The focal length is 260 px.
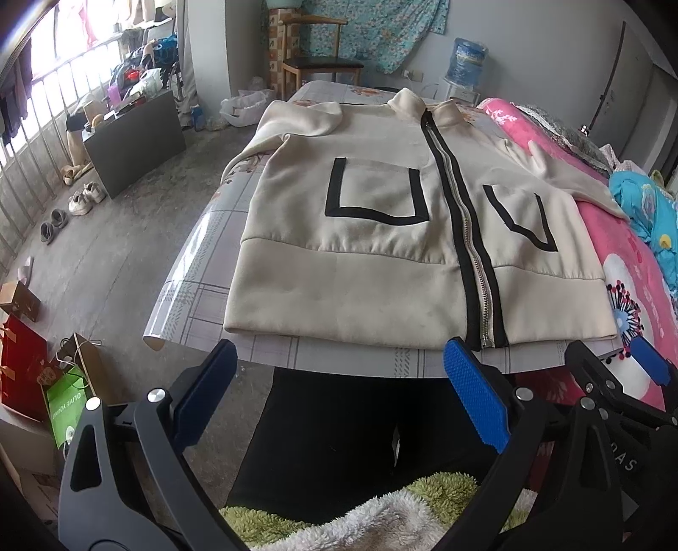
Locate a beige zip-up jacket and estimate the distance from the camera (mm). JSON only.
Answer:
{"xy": [381, 237], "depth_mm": 268}

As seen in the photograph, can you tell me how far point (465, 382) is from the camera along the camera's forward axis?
8.8 centimetres

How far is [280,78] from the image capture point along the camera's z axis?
1488 mm

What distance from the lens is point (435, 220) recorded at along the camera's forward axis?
288 mm

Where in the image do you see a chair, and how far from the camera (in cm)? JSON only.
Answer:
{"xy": [318, 64], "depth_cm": 115.4}

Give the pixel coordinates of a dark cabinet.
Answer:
(131, 144)

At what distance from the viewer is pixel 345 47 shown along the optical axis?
4.819 ft

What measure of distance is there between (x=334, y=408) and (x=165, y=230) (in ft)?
3.379

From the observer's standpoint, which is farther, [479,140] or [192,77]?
[192,77]

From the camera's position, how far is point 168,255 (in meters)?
0.840

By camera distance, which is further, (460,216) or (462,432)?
(460,216)

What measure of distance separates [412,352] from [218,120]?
185.1cm

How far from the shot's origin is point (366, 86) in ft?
5.584

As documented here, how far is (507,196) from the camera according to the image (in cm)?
33.1

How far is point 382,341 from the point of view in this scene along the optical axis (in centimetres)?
20.4

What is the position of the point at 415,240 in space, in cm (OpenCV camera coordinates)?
(7.8, -3.1, 26.7)

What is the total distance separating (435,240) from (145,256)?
1.043 meters

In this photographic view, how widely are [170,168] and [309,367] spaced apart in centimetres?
148.9

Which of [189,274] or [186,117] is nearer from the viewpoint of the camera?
[189,274]

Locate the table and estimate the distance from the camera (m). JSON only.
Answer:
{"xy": [203, 271], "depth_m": 0.240}

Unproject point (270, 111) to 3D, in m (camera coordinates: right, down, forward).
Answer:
(-0.140, -0.314, 0.435)
